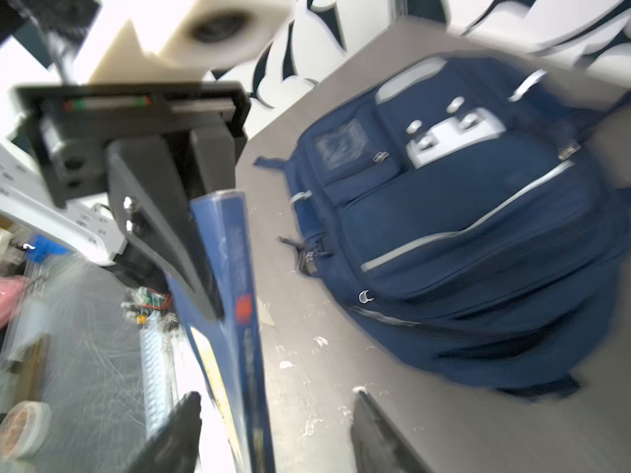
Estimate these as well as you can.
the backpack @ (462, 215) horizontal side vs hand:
Right
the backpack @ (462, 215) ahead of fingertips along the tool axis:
23 centimetres
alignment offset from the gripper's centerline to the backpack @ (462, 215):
Right: 21 centimetres; down: 2 centimetres
